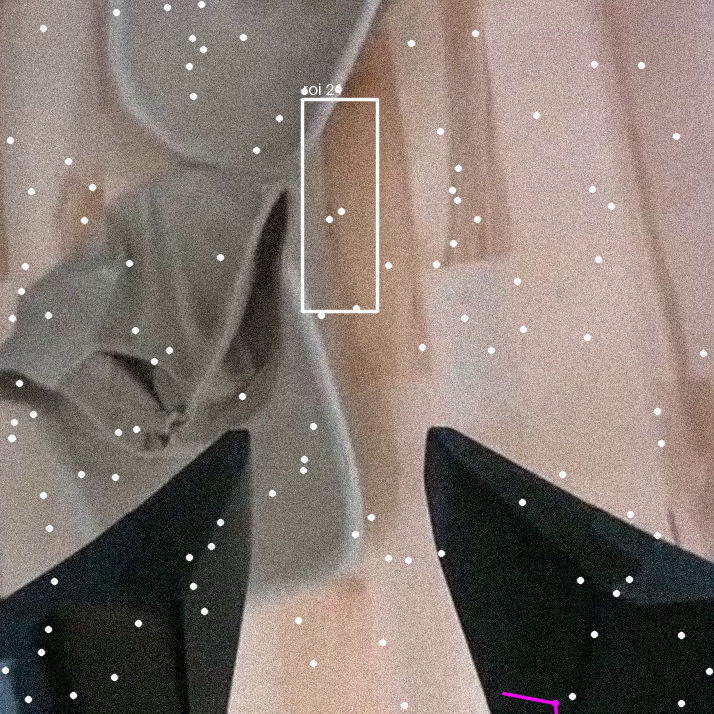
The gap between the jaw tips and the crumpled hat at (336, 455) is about 0.208 metres.
